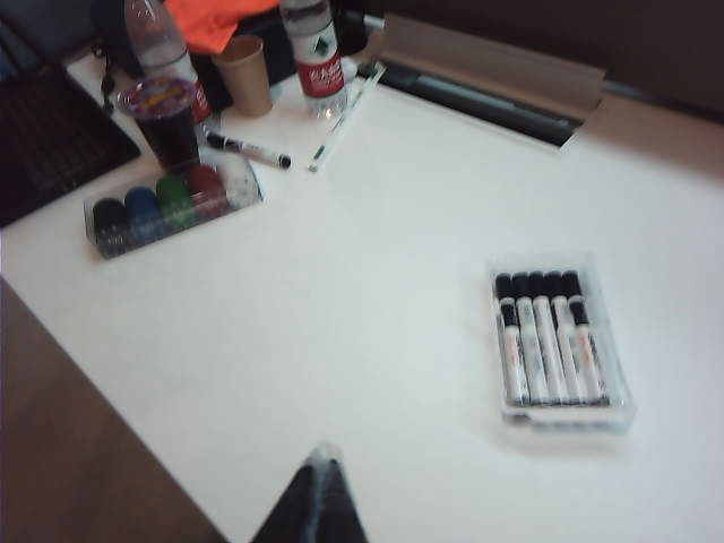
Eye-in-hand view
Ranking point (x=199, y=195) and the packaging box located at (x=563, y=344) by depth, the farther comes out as point (x=199, y=195).
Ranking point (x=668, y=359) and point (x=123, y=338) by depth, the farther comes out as point (x=123, y=338).
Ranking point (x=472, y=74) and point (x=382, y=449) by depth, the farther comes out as point (x=472, y=74).
